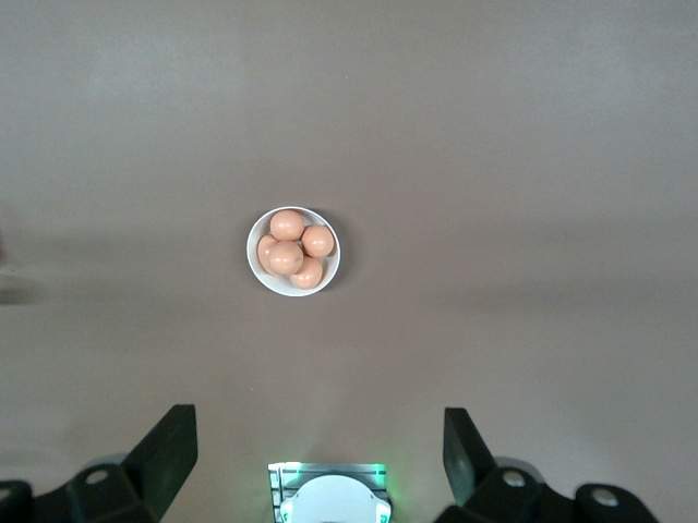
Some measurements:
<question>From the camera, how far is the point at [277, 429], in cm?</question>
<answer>68</answer>
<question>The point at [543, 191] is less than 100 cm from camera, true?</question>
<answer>Yes</answer>
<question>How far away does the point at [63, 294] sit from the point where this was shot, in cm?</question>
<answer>62</answer>
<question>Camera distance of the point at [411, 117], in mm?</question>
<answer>523</answer>
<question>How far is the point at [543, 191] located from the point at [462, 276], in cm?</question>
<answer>15</answer>
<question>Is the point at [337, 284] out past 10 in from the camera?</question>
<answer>Yes</answer>
